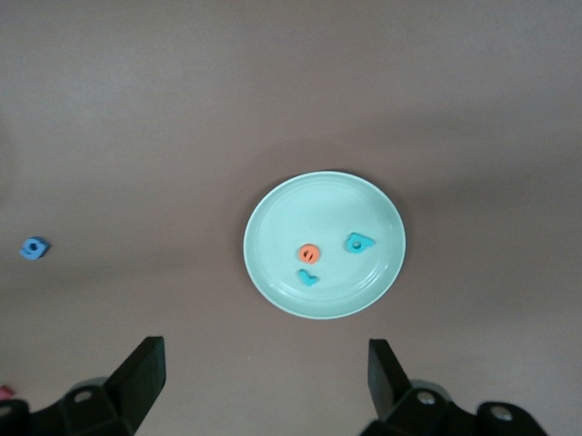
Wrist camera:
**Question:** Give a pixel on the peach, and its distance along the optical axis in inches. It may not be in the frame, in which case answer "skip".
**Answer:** skip

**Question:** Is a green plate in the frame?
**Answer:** Yes.

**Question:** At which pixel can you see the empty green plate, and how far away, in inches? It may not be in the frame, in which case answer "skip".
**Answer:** skip

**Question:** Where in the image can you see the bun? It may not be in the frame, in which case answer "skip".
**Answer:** skip

